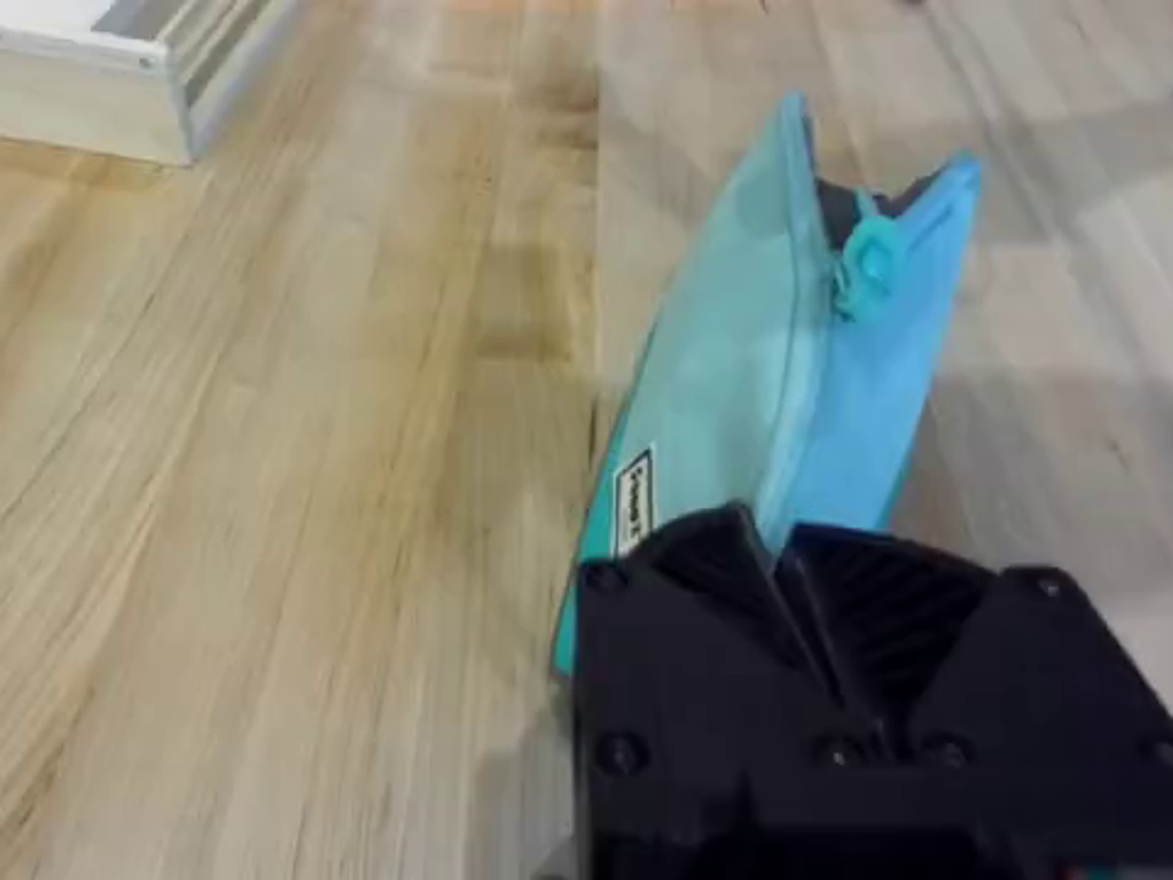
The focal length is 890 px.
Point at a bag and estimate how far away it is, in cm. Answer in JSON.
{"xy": [751, 402], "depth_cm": 22.5}
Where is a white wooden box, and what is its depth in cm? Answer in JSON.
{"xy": [79, 59], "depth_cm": 36.0}
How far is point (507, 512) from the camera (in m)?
0.299
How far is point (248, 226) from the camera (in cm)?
37.6
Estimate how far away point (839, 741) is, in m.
0.107
